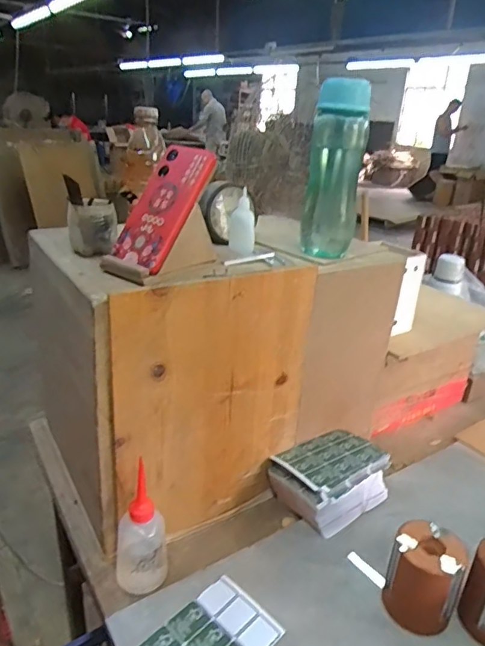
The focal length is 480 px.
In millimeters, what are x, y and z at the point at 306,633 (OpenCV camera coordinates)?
(74, 357, 555)

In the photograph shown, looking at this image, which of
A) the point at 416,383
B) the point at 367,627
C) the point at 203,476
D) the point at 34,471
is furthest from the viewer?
the point at 34,471

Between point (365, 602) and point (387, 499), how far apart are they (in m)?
0.188

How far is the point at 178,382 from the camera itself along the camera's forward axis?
22.82 inches

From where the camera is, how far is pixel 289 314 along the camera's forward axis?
63.4cm

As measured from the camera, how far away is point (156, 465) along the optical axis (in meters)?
0.613

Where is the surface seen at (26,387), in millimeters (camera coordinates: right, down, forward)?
(-907, 272, 2025)

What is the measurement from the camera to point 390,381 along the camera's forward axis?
0.894 metres

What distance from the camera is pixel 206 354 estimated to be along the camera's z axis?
588mm

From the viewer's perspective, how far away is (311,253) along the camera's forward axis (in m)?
0.698

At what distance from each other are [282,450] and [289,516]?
95 millimetres

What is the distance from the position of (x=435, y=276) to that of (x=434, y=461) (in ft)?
1.653

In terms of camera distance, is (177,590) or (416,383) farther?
(416,383)

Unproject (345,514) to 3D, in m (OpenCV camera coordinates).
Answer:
(0.149, 0.279, 0.702)

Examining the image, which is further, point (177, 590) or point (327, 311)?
point (327, 311)

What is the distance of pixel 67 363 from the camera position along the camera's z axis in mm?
2109

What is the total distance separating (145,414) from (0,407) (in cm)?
169.7

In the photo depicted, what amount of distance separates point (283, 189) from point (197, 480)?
4.253ft

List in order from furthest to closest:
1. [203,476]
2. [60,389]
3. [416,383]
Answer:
[60,389] > [416,383] > [203,476]

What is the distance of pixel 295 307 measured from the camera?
0.636 metres

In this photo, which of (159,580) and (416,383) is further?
(416,383)

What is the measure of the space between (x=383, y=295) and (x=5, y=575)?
1268 millimetres

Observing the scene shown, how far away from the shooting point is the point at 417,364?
3.004 feet
